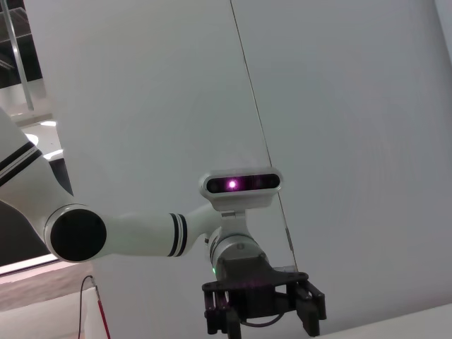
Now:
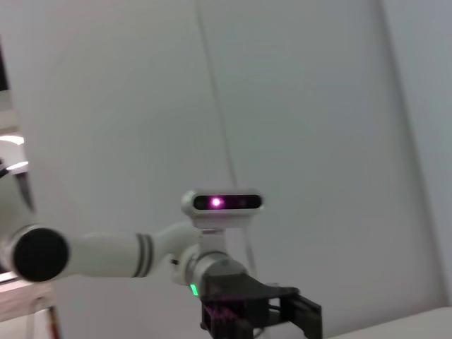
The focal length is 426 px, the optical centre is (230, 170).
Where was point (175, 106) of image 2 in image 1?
[206, 85]
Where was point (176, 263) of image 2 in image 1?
[208, 243]
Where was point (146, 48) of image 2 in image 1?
[175, 26]
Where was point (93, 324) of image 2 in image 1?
[132, 304]
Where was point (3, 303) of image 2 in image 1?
[56, 280]
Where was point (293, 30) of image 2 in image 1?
out of view
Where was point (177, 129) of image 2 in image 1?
[208, 109]
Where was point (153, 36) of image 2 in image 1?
[182, 13]
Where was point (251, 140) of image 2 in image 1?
[285, 117]
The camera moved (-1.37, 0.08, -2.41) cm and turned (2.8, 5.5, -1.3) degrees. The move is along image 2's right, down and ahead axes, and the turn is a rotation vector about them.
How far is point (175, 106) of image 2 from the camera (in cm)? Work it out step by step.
In image 1: (206, 85)
Lens distortion: small
Without the rotation = (206, 85) rotated by (-2.8, -5.5, 1.3) degrees = (167, 105)
Shift in x = 167 - 175 = -8 px, too small to triangulate
Depth by eye ≈ 83.4 cm
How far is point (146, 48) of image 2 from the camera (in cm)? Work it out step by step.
In image 1: (175, 26)
Lens distortion: small
Without the rotation = (175, 26) rotated by (-2.8, -5.5, 1.3) degrees = (137, 45)
Shift in x = 137 - 146 = -9 px, too small to triangulate
Depth by eye ≈ 83.3 cm
